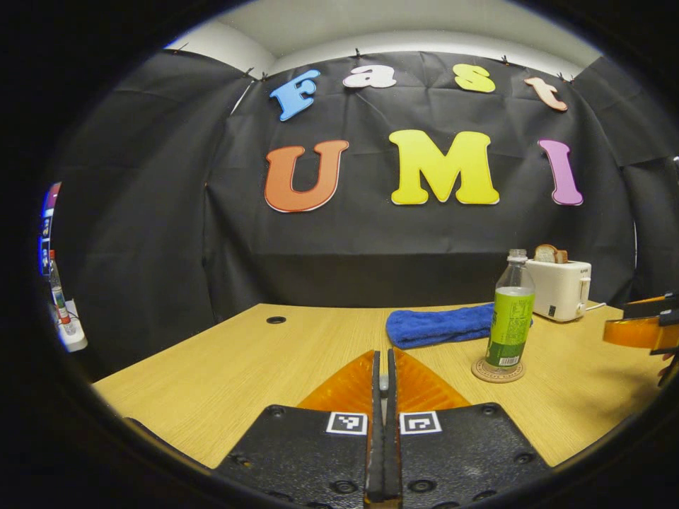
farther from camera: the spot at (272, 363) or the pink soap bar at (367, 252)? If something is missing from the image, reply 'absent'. absent
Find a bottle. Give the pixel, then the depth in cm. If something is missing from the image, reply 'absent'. (511, 319), 20.5 centimetres
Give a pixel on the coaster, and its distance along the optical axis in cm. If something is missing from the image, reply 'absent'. (498, 371), 21.8 centimetres
